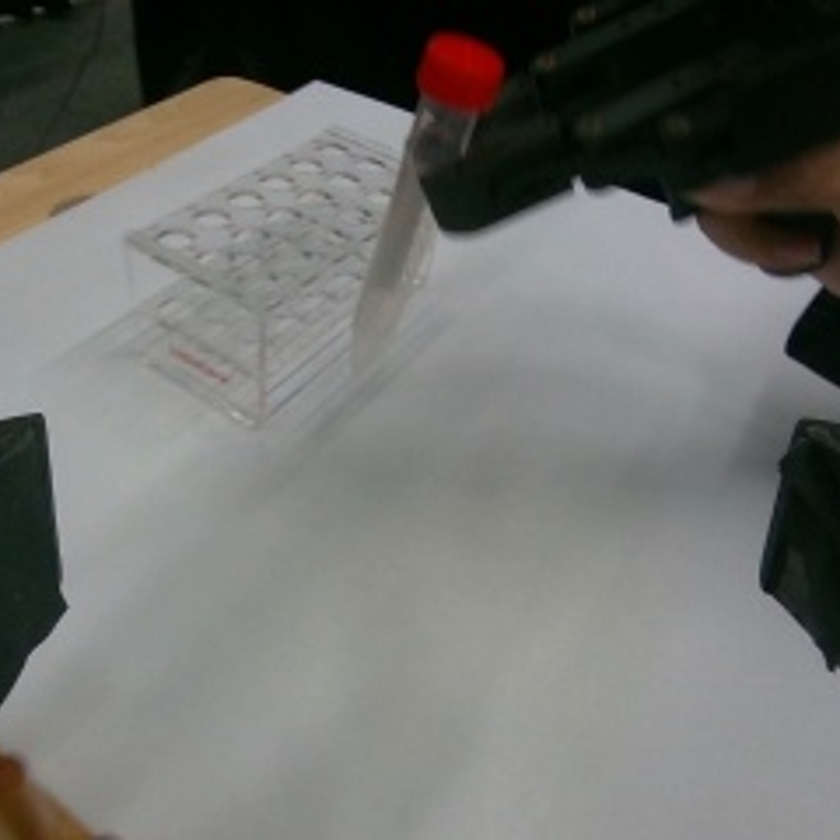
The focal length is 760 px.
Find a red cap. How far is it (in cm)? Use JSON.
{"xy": [460, 75], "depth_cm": 19.6}
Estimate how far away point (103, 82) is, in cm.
201.7
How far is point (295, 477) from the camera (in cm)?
34.1
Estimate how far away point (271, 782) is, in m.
0.250
